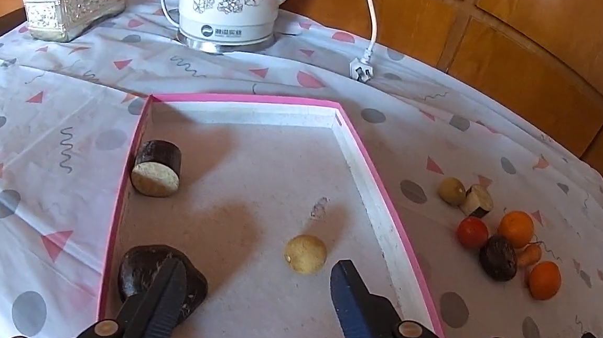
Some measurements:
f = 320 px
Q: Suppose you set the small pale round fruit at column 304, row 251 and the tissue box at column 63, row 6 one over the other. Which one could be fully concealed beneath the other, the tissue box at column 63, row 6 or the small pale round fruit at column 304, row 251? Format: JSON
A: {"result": "the small pale round fruit"}
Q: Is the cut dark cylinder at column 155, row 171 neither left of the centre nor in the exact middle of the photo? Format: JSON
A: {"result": "no"}
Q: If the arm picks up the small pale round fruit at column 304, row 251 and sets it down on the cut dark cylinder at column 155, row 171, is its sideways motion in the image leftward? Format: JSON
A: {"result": "yes"}
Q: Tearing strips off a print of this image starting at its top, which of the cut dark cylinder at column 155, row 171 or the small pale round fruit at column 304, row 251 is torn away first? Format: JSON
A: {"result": "the cut dark cylinder"}
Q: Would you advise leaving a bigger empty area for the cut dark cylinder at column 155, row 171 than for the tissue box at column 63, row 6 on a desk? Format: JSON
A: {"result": "no"}
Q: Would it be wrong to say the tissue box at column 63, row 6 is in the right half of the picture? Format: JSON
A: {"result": "yes"}
